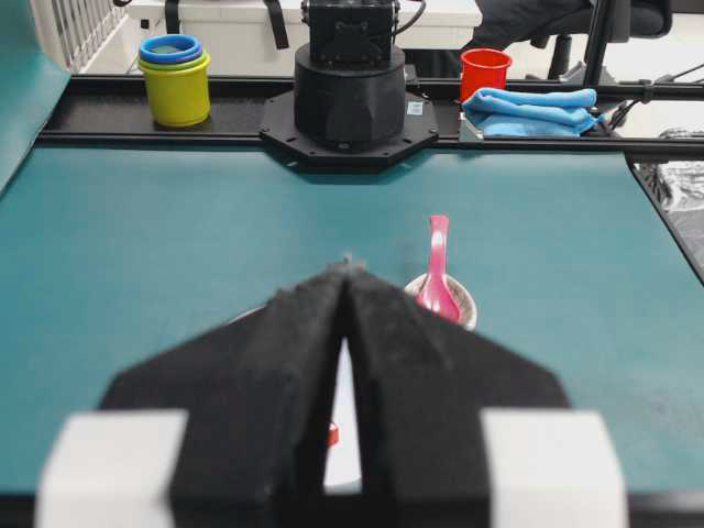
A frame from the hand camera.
Point x=268, y=348 or point x=171, y=100, which one's closer?
Answer: Point x=268, y=348.
Find a red cup and give the pixel.
Answer: x=484, y=72
What distance separates the spoon at pixel x=437, y=275 from the camera? Don't use digits.
Answer: Five hundred fifty-six millimetres.
i need the depth for point x=174, y=279
Don't use digits.
Answer: Six hundred six millimetres.
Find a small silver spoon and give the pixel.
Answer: Not in the image.
